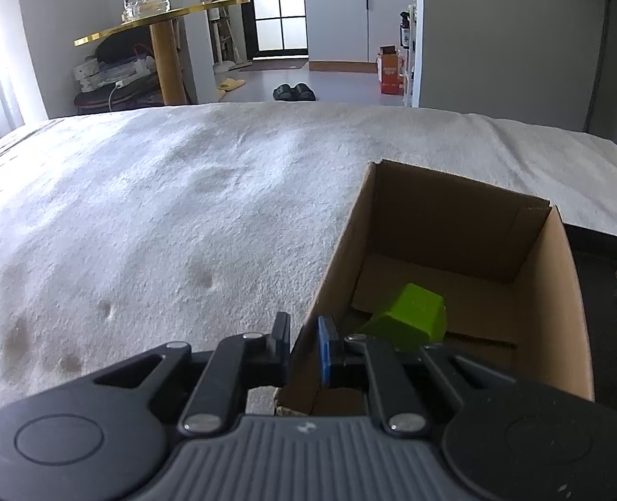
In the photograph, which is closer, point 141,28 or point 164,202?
point 164,202

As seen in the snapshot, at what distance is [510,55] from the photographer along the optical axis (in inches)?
42.53

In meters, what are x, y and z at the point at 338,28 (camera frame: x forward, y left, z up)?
(2.103, -0.223, 1.572)

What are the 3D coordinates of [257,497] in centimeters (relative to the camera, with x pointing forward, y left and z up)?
(4.3, 0.8, -3.8)

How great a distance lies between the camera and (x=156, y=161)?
0.480 meters

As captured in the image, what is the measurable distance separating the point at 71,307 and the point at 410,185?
1.026 feet

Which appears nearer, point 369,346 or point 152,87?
point 369,346

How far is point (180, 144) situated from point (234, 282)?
0.349 m

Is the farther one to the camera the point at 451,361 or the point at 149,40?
the point at 149,40

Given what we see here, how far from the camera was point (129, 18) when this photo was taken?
0.581 m

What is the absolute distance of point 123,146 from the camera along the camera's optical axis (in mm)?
548

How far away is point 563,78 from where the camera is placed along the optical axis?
1057 mm

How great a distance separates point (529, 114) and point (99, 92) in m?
1.826

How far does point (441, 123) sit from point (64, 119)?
3.138 ft

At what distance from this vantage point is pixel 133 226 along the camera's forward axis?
0.355 meters

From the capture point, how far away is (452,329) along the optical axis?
0.229 meters

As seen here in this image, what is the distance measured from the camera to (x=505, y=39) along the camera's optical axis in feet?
3.419

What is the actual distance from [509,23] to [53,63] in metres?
1.879

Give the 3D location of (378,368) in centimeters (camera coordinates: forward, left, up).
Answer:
(8.1, -1.7, -2.9)

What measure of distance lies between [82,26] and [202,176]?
1417mm

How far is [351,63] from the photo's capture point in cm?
224.9

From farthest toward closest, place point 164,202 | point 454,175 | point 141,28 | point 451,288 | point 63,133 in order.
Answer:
point 141,28
point 63,133
point 164,202
point 451,288
point 454,175

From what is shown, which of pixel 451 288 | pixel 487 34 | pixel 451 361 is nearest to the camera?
pixel 451 361
